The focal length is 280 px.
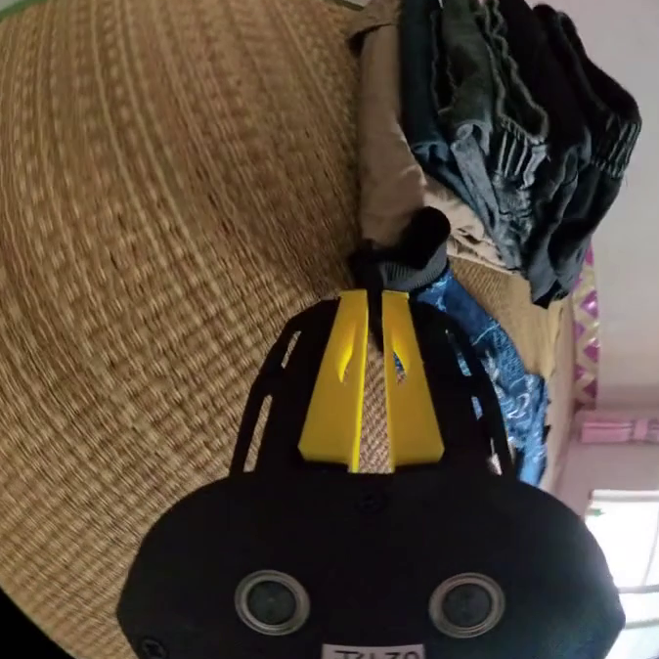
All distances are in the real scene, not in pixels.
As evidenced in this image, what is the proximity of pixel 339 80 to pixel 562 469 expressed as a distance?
2.528 meters

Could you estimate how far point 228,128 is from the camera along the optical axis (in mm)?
150

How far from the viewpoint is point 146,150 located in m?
0.122

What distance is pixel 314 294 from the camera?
20.0 cm

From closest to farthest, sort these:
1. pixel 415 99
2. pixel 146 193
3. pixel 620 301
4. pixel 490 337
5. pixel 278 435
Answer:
pixel 278 435, pixel 146 193, pixel 415 99, pixel 490 337, pixel 620 301

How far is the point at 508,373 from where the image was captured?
0.411 metres

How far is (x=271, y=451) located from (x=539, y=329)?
2.579 feet

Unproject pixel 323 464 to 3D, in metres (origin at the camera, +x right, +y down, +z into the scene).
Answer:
(-0.003, 0.035, 0.067)

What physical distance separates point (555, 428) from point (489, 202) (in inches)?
50.95

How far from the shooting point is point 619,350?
4.644 feet

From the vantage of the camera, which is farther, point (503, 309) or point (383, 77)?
point (503, 309)

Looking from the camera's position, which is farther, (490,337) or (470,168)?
(490,337)

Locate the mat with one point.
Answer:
(102,201)

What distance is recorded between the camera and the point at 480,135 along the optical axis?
0.161 metres

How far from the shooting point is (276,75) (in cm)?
16.3

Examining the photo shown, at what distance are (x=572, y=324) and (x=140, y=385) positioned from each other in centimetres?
219.1

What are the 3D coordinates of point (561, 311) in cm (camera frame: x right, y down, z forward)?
(110.2, -5.1, 101.9)

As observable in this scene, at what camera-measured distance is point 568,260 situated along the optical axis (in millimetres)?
254
